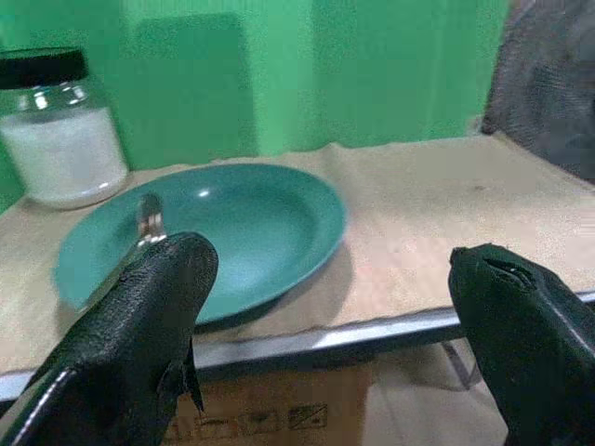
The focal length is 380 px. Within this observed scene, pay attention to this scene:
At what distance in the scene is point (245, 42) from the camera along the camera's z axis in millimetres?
438

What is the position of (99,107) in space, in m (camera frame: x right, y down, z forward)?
(-0.220, -0.128, 0.412)

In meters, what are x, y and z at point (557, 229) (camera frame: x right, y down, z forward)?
(0.221, 0.005, 0.324)

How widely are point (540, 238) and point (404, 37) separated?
0.286 metres

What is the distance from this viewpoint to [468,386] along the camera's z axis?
0.882 meters

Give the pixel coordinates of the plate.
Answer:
(214, 232)

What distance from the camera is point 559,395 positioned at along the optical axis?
0.203ft

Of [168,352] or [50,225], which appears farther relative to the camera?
[50,225]

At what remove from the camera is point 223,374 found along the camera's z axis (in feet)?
0.723

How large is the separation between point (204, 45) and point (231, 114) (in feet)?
0.273

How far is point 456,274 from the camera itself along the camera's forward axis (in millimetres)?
96

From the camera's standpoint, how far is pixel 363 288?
0.269 m

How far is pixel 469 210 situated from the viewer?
36.0 cm

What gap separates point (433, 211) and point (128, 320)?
338 millimetres

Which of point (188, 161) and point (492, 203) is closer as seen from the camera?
point (492, 203)

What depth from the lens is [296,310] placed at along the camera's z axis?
25.3 centimetres

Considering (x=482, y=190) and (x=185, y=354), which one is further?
(x=482, y=190)

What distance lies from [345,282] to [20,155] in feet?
1.137
